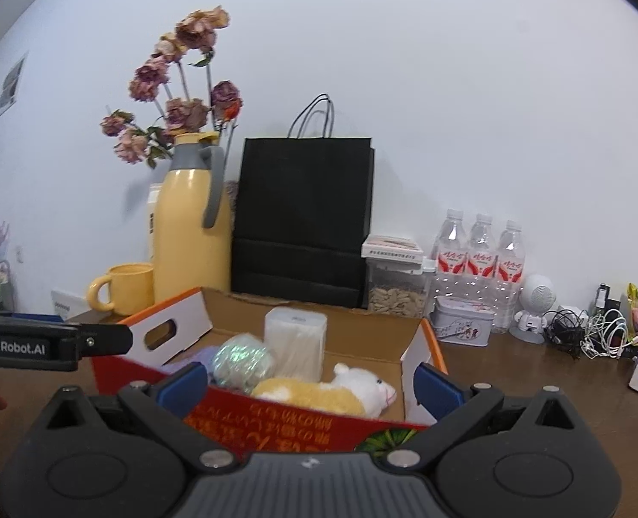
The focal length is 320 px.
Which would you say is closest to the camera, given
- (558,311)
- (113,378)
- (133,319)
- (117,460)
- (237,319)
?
(117,460)

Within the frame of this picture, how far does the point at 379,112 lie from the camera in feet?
1.976

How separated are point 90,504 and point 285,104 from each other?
727 mm

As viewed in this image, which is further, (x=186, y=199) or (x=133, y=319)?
(x=186, y=199)

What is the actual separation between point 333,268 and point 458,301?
0.232 metres

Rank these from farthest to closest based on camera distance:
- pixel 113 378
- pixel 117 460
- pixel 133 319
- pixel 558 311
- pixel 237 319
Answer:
pixel 558 311, pixel 237 319, pixel 133 319, pixel 113 378, pixel 117 460

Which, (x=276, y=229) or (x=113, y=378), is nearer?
(x=113, y=378)

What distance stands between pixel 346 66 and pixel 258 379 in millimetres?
636

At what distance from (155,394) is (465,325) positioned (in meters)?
0.506

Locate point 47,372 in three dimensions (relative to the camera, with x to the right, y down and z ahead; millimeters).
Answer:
(-341, 131, 269)

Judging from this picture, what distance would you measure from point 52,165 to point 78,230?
348mm

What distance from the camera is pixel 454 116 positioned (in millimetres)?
564

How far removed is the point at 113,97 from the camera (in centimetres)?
77.1

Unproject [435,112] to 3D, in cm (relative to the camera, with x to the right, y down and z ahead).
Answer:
(23.6, -30.6, 57.3)

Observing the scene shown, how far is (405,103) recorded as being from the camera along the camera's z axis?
1.922ft

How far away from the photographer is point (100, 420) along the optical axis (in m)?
0.057

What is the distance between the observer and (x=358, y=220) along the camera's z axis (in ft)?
1.739

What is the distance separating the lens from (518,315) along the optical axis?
1.811 feet

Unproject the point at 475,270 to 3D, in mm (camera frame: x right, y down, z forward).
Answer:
(295, 16, 549)

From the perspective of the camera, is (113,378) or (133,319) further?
(133,319)

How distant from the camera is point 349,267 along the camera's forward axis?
545 mm

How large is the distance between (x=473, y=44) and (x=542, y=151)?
276 mm

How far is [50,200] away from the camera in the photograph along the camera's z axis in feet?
2.985
